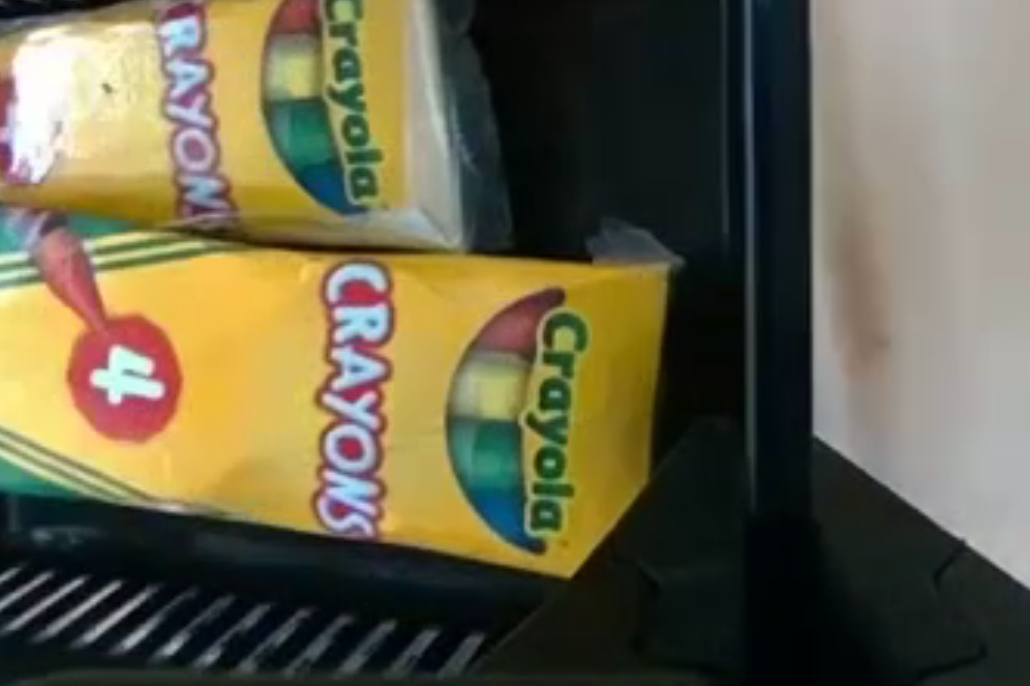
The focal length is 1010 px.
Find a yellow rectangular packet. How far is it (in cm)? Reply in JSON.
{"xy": [364, 398], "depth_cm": 17.2}
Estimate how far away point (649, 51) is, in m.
0.191
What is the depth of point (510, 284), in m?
0.165
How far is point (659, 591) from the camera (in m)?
0.068
